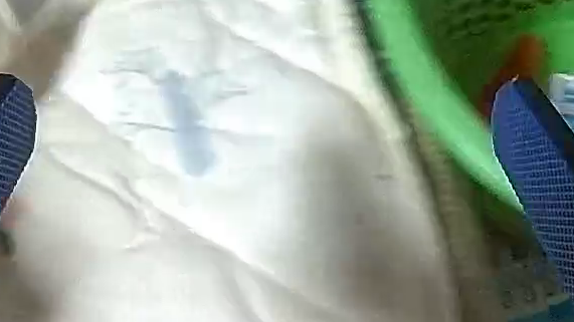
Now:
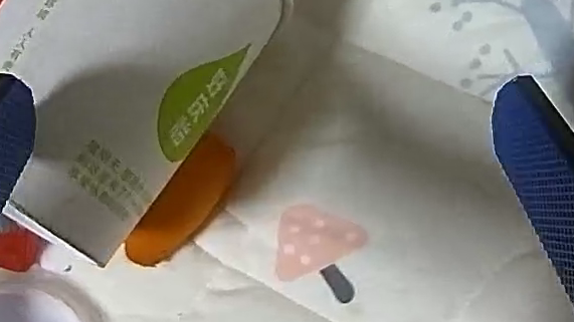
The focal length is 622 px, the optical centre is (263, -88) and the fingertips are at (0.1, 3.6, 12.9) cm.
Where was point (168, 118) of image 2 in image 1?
out of view
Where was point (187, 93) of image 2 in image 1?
out of view
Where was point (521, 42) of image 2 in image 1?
[155, 104]
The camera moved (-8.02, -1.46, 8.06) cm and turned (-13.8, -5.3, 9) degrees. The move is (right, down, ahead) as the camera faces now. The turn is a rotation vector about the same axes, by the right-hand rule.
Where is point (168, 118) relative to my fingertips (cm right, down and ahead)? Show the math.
Same point in image 1: out of view, so can't triangulate
Depth by eye ≈ 13.2 cm
Right of the camera ≈ -2.1 cm
Down from the camera ≈ 4.6 cm
Offset = (right, down, depth) − fingertips = (-2.1, 4.6, 13.2) − (0.1, 3.6, 12.9) = (-2.2, 1.0, 0.3) cm
Between the fingers? maybe
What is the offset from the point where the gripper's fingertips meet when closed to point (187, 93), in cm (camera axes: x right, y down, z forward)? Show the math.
Same point in image 1: out of view, so can't triangulate
Depth by eye ≈ 13.5 cm
Right of the camera ≈ -1.7 cm
Down from the camera ≈ 4.1 cm
Offset = (right, down, depth) − fingertips = (-1.7, 4.1, 13.5) − (0.1, 3.6, 12.9) = (-1.8, 0.5, 0.6) cm
Between the fingers? yes
